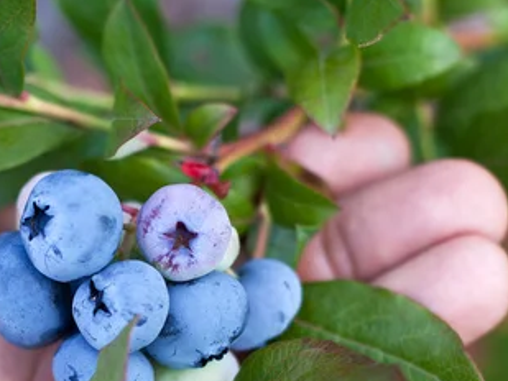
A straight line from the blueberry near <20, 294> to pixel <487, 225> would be 9.6 centimetres long.
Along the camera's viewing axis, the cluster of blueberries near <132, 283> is 20.8 centimetres out.
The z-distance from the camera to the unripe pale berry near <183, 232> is 21.5 centimetres.
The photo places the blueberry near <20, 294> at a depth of 21.9 centimetres.
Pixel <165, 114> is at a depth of 24.9 centimetres.
